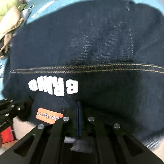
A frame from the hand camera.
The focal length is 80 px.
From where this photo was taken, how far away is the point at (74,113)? 9.0 cm
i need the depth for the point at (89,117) 8.2 cm
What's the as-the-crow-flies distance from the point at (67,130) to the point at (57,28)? 16.6 cm
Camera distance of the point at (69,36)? 12.1 cm
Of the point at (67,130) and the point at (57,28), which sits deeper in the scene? the point at (57,28)
